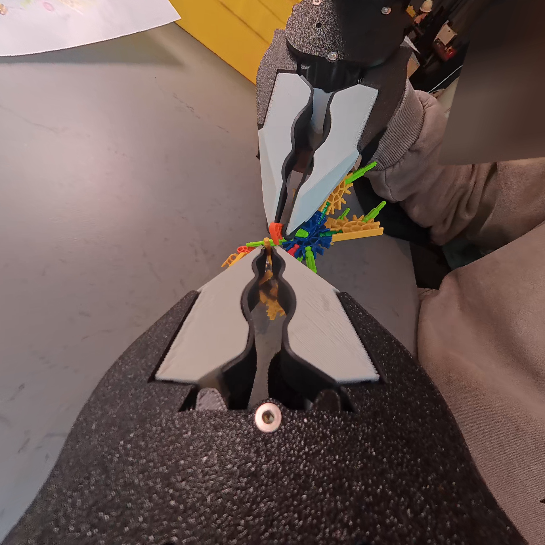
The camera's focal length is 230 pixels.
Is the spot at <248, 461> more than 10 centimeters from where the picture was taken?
Nope

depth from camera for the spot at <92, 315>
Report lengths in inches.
5.1 inches

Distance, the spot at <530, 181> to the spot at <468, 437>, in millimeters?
278 millimeters

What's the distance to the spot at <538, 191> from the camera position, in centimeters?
25.4 centimeters

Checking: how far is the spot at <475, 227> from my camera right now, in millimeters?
310 millimeters

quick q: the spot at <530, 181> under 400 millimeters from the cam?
Yep

